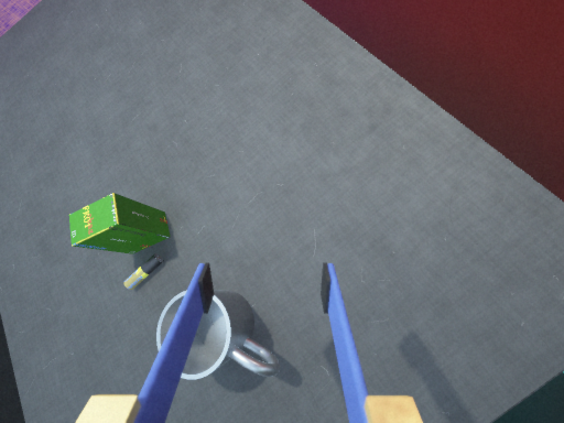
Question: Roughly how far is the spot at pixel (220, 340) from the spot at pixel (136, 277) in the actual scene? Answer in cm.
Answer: 13 cm

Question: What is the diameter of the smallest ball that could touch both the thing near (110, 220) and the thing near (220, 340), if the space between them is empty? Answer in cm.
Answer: 9 cm

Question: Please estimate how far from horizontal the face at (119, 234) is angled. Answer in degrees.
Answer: 90°

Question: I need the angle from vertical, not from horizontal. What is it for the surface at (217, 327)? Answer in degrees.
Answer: 90°

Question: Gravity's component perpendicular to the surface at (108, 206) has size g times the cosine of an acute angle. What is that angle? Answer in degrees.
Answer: 1°

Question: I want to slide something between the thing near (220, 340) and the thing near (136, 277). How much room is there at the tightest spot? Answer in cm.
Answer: 7 cm

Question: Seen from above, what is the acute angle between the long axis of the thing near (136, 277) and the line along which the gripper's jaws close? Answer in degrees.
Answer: 40°

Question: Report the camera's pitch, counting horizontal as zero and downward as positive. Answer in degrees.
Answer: 69°

